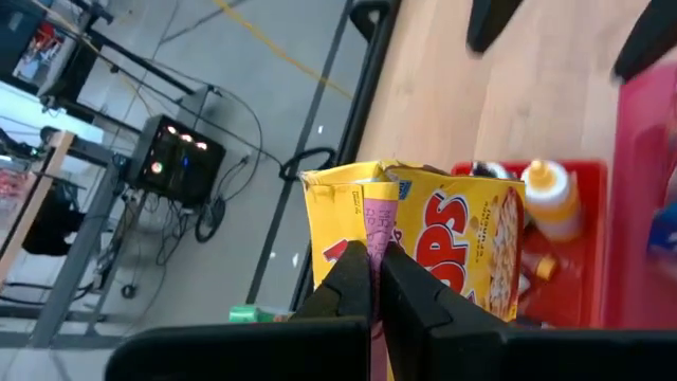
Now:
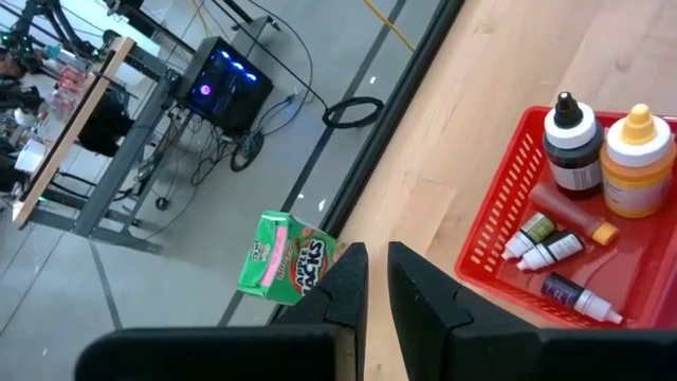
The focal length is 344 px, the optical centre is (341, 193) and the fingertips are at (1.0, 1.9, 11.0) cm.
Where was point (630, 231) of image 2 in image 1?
[568, 255]
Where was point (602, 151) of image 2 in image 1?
[524, 199]
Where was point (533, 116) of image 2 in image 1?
[461, 171]
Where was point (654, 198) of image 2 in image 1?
[576, 224]
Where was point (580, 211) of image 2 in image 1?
[521, 252]
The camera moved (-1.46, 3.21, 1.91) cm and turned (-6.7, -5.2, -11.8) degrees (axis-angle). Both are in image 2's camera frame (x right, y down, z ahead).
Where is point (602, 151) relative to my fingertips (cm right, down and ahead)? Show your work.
Match in image 1: (524, 199)
Lens distortion: small
Without the rotation = (524, 199) rotated by (6.7, 5.2, 11.8) degrees = (564, 201)
Parallax in y = 201 - 151 = 50 px
Pixels from centre = 201 - 193 = 8 px
Depth = (focal length * move down - pixels from centre * move ahead) / parallax = (344 * 3.21 - 8 * 1.91) / 50 = (1104.24 - 15.28) / 50 = 1088.96 / 50 = 21.8 cm
Right of the camera ~ 16.8 cm
Down from the camera ~ -2.7 cm
From the fingertips = (right, down, depth) - fingertips = (16.8, -2.7, 21.8) - (1.0, 1.9, 11.0) = (15.8, -4.6, 10.8) cm
If I closed now, would that point be between the fingertips? no
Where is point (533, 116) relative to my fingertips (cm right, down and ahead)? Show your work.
Match in image 1: (461, 171)
Lens distortion: small
Without the rotation = (461, 171) rotated by (6.7, 5.2, 11.8) degrees = (505, 159)
Parallax in y = 159 - 116 = 43 px
Pixels from centre = 159 - 193 = -34 px
Depth = (focal length * move down - pixels from centre * move ahead) / parallax = (344 * 3.21 - (-34) * 1.91) / 43 = (1104.24 - (-64.94)) / 43 = 1169.18 / 43 = 27.2 cm
Right of the camera ~ 15.4 cm
Down from the camera ~ -6.1 cm
From the fingertips = (right, down, depth) - fingertips = (15.4, -6.1, 27.2) - (1.0, 1.9, 11.0) = (14.4, -8.0, 16.2) cm
If I closed now, would that point be between the fingertips? no
